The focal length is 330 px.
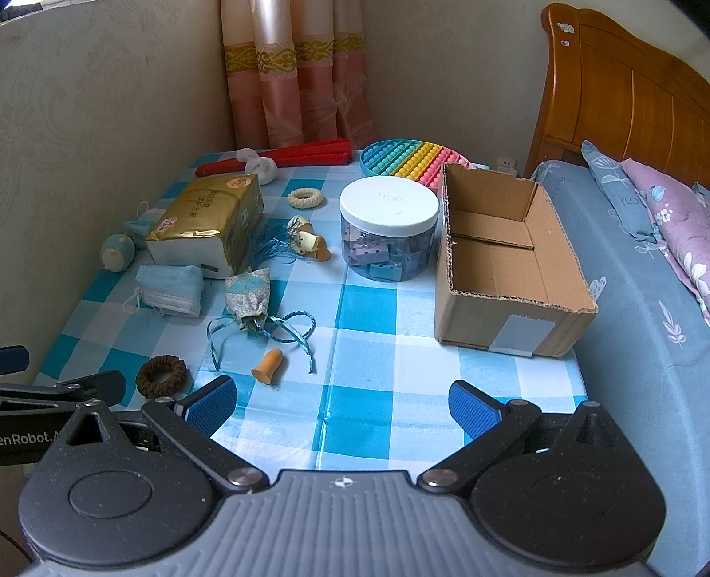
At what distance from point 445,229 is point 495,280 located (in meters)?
0.095

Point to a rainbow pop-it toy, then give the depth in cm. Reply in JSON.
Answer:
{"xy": [408, 160], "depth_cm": 51.7}

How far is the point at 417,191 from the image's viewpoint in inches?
12.70

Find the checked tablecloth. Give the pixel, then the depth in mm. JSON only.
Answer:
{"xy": [400, 400], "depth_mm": 247}

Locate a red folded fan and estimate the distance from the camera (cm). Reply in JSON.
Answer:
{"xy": [284, 160], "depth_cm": 51.5}

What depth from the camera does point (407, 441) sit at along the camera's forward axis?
224mm

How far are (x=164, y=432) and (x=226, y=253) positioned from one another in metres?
0.270

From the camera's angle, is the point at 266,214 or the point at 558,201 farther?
the point at 558,201

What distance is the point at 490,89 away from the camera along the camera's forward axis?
0.922 meters

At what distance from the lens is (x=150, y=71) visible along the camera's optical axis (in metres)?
0.358

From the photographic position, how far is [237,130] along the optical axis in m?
0.678

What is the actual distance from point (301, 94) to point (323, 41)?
0.448 ft

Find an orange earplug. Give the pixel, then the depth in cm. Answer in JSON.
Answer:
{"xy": [267, 365], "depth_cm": 25.5}

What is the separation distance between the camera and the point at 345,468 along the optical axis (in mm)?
211

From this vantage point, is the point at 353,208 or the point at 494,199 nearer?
the point at 353,208

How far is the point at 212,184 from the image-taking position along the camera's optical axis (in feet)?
1.191

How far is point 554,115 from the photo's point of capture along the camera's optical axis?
79.2cm

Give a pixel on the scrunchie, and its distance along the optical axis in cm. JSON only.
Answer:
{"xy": [161, 375], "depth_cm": 25.5}

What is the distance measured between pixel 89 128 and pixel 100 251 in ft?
0.544

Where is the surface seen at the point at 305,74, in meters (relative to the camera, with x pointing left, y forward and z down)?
(0.083, 0.591, -0.501)

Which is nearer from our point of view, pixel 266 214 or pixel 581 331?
pixel 581 331

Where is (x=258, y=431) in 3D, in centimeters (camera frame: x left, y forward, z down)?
(6.4, 23.0, 9.5)
